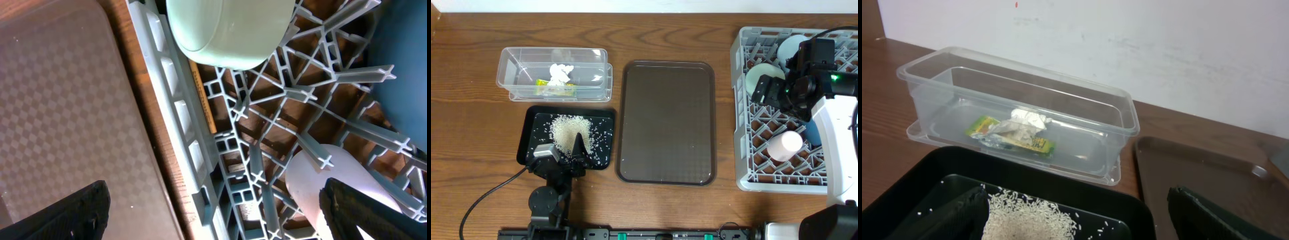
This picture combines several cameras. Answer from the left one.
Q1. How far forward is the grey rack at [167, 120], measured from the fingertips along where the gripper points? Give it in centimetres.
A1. 8.5cm.

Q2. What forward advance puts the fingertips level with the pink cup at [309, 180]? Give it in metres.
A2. 0.077m.

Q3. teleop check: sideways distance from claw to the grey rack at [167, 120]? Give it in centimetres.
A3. 3.6cm to the left.

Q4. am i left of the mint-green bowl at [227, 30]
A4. Yes.

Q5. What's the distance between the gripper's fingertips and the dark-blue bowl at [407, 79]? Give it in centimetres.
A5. 16.7cm.

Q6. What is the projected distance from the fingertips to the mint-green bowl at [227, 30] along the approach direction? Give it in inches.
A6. 3.4in.

